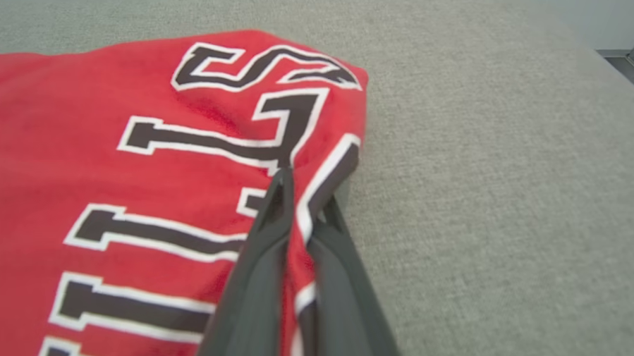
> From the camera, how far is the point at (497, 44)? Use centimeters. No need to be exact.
22 centimeters
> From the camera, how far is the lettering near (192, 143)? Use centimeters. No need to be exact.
13 centimeters
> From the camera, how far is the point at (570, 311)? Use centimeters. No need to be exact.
12 centimeters
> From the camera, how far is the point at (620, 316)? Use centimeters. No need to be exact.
12 centimeters
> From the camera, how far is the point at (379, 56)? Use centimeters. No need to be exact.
20 centimeters
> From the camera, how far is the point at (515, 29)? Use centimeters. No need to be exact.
23 centimeters
